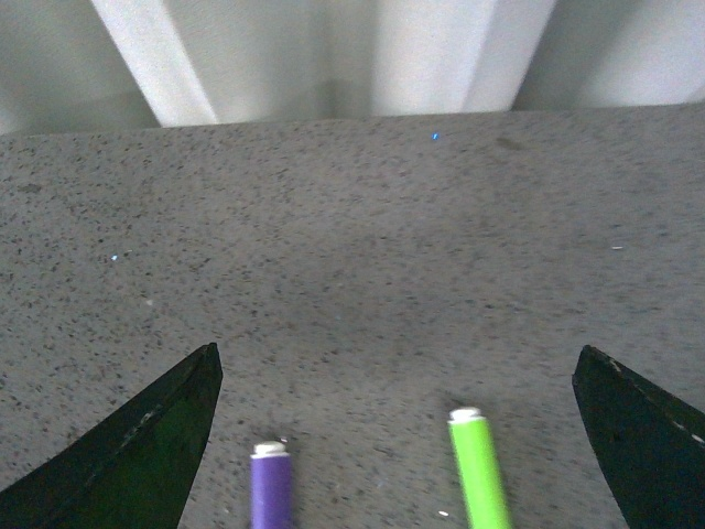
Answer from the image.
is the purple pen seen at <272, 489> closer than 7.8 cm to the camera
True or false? false
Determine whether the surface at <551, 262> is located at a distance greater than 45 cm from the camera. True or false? false
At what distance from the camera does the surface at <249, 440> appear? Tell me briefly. The depth is 19.9 cm.
